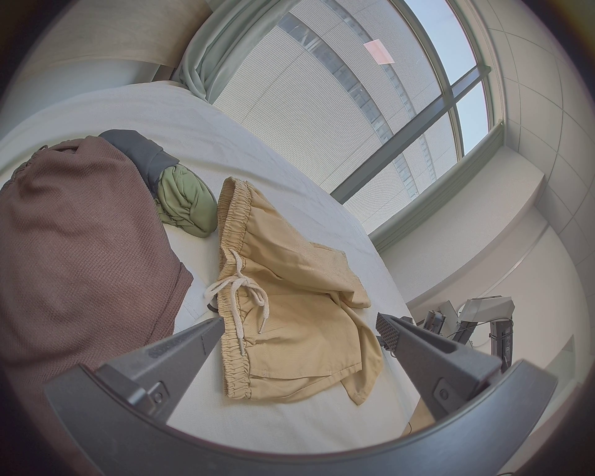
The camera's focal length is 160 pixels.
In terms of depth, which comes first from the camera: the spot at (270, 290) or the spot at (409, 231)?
spot at (270, 290)
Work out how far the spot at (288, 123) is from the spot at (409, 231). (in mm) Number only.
1893
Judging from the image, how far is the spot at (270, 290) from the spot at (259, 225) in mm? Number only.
104
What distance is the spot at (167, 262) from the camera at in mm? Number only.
144
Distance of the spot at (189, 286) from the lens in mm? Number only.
159
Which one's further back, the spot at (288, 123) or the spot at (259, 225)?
spot at (288, 123)
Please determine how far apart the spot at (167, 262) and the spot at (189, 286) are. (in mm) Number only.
37
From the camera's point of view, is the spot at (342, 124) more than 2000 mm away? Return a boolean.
false
